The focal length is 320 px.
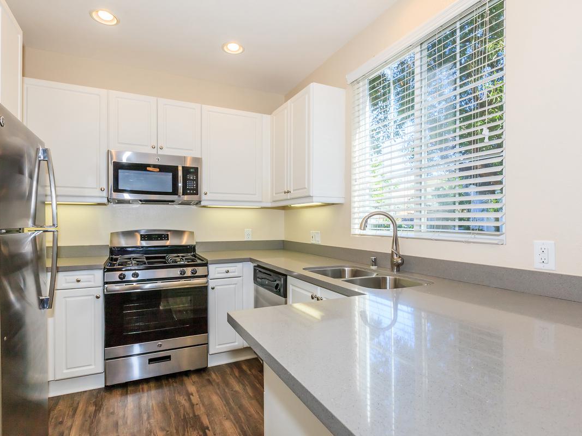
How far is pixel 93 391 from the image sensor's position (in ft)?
7.24

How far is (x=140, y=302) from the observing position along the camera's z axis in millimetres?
2268

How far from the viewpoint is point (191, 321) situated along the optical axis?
245 cm

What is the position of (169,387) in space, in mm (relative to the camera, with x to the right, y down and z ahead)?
(-862, 1207, 2259)

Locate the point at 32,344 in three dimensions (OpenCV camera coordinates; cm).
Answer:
(-119, 58, 145)

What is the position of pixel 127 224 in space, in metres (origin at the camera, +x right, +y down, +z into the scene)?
(-1.44, 0.06, 2.80)

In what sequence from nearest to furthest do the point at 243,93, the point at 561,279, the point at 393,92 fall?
1. the point at 561,279
2. the point at 393,92
3. the point at 243,93

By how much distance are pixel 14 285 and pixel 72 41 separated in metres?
2.13

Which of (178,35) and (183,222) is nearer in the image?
(178,35)

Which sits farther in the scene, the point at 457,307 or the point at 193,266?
the point at 193,266

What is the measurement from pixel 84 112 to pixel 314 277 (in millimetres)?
2141

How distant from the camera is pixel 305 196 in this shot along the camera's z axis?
2515mm

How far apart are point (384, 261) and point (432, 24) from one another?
4.65ft

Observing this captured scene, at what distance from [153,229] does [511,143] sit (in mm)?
2668

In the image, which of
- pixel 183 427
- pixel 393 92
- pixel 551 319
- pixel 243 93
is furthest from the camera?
pixel 243 93

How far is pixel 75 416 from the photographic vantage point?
1917 mm

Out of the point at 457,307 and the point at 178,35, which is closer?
the point at 457,307

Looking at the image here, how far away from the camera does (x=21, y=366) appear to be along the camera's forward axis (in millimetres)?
1302

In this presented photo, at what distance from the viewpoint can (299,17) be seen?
2.19 meters

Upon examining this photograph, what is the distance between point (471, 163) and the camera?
1.62 meters

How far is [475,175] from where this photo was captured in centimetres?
161

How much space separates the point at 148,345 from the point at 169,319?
223 mm

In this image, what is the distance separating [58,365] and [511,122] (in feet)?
9.75
